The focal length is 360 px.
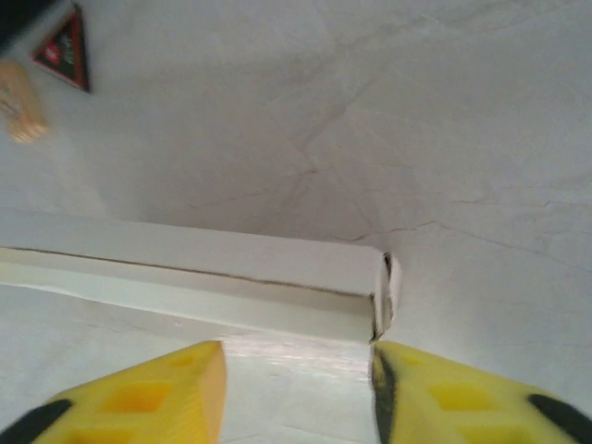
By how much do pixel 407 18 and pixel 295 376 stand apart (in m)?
0.248

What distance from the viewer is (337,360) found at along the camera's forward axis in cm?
25.0

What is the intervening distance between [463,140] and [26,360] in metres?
0.423

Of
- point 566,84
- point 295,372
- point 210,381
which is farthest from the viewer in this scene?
point 295,372

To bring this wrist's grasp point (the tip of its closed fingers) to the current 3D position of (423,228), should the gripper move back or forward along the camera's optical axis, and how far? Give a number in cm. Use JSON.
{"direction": "forward", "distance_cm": 13.3}

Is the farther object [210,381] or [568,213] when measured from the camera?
[568,213]

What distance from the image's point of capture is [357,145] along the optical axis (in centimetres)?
23.4

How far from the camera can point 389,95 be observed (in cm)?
22.5

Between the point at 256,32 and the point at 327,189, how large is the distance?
0.389 feet

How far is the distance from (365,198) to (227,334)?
0.145 m

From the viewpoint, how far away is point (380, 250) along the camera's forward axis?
0.770 ft

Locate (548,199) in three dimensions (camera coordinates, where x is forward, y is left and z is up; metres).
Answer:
(0.203, -0.145, 0.014)

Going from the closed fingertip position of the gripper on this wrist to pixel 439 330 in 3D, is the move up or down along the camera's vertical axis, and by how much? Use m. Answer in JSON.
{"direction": "down", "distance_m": 0.032}

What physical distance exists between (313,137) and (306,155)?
0.013m

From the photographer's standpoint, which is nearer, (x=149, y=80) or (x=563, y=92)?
(x=563, y=92)

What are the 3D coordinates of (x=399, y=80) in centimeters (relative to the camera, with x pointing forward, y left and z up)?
(22.3, -6.6, 8.8)

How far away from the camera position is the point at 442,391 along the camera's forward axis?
0.071 m

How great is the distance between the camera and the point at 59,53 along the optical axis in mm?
292

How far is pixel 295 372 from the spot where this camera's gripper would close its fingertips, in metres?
0.183

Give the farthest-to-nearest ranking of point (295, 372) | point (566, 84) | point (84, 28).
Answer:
point (84, 28) → point (295, 372) → point (566, 84)

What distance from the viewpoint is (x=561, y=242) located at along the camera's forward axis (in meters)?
0.203

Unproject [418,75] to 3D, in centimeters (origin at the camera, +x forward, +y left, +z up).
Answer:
(21.9, -7.7, 9.0)

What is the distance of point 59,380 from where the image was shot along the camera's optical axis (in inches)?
13.21

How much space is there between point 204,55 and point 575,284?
27.8cm

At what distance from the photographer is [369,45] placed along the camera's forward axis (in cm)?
22.6

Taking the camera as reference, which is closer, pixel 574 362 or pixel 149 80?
pixel 574 362

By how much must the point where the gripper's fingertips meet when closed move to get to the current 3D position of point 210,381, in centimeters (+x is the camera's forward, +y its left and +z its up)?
(-1.3, 2.0, 0.0)
